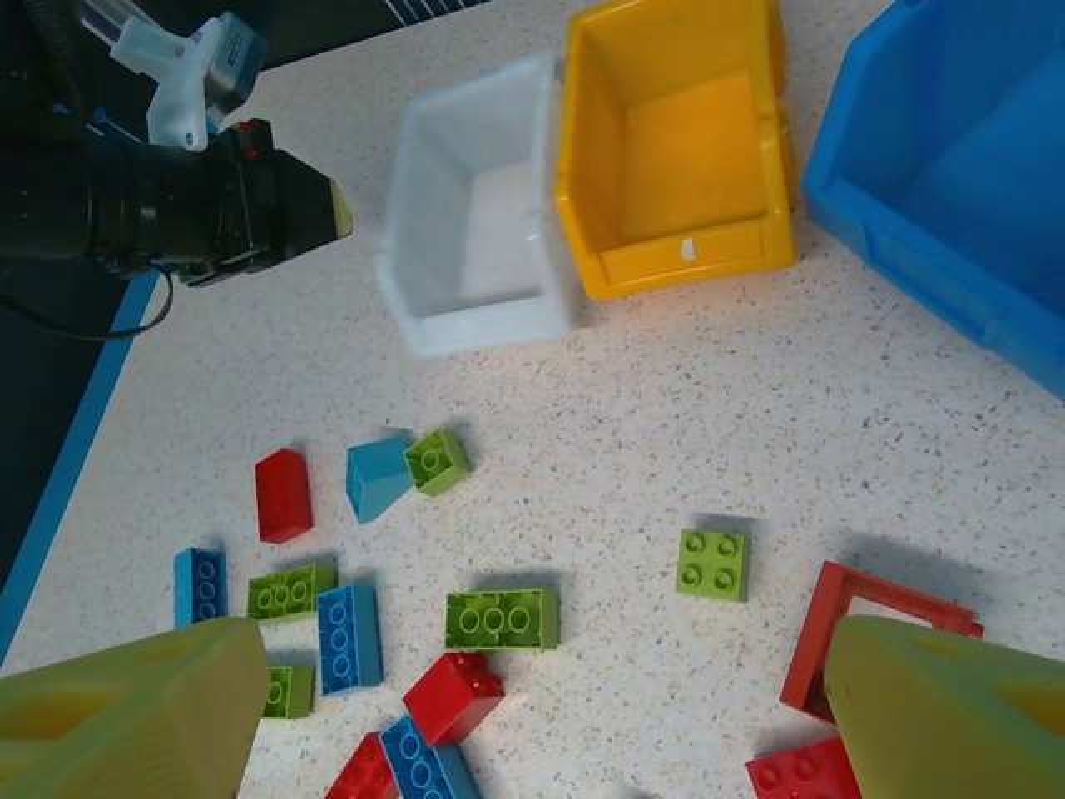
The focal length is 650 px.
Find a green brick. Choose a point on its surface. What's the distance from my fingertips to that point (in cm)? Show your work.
Where the fingertips would meet: pixel (544, 648), depth ≈ 9.3 cm
Green brick: pixel (486, 620), depth ≈ 36.5 cm
Forward = object depth − fingertip depth = 36.5 − 9.3 = 27.2 cm
Right of the fingertips ≈ -2.8 cm
Down from the fingertips ≈ 8.5 cm
Distance = √(forward² + right² + down²) = √(27.2² + (-2.8)² + 8.5²) = 28.6 cm
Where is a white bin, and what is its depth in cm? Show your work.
Pixel: (475, 267)
Edge pixels: (458, 86), (487, 344)
Span in the image = √((487 − 458)² + (344 − 86)²) = 260 px
Physical span ≈ 18.2 cm
Depth = focal length × physical span ÷ span in the image = 650 × 18.2 ÷ 260 = 45.5 cm
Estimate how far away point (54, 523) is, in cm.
66.7
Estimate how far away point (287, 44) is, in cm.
71.7
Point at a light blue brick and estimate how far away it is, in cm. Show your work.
Pixel: (350, 636)
Edge pixels: (347, 586), (352, 691)
Span in the image = √((352 − 347)² + (691 − 586)²) = 105 px
Physical span ≈ 6.4 cm
Depth = focal length × physical span ÷ span in the image = 650 × 6.4 ÷ 105 = 39.6 cm
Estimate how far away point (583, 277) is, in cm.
39.2
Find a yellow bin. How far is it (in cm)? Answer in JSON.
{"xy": [674, 192], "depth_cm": 42.2}
